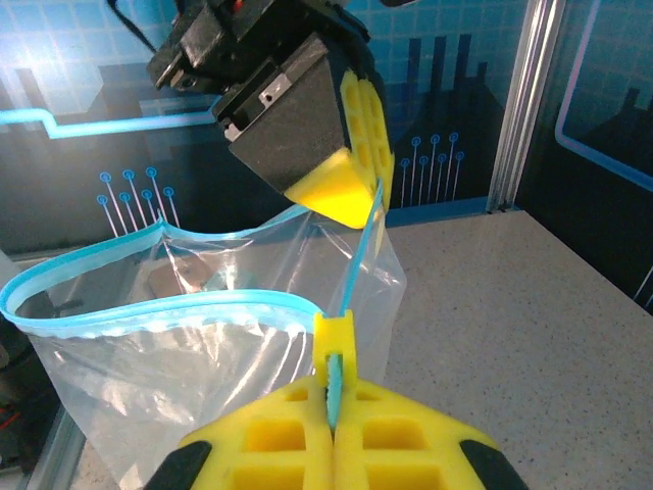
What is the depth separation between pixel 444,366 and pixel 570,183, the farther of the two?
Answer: about 180 mm
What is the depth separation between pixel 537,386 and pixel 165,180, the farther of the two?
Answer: about 232 mm
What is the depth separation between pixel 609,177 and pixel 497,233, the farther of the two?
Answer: about 121 mm
